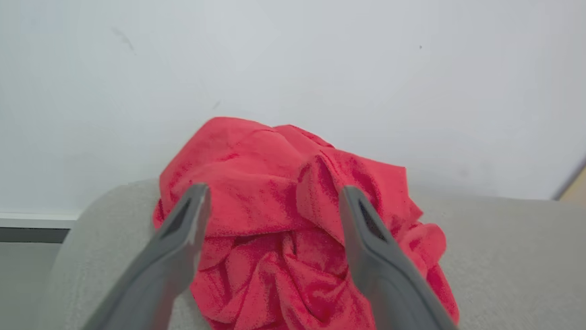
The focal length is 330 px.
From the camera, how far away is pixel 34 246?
630 mm

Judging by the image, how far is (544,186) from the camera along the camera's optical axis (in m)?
1.02

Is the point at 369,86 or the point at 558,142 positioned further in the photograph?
the point at 558,142

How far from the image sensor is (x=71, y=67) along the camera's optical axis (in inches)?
19.00

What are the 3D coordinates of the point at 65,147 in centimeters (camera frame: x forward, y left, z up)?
(54.1, 38.8, 3.0)

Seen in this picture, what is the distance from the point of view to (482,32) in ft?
2.16

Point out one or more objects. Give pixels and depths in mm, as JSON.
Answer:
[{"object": "clothing", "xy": [285, 229], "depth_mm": 198}]

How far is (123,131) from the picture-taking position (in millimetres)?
558

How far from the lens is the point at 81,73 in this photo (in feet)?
1.61

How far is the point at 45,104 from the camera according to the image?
49.7 cm

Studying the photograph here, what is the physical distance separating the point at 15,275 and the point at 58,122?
30.6cm

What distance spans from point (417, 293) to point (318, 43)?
56.1 centimetres

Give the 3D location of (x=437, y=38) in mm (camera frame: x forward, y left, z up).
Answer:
(638, -270, 239)

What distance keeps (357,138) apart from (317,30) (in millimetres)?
244

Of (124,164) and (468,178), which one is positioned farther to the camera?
(468,178)

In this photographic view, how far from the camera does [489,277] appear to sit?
1.109ft

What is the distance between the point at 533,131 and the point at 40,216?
1135 mm

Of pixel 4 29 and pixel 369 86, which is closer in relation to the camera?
pixel 4 29
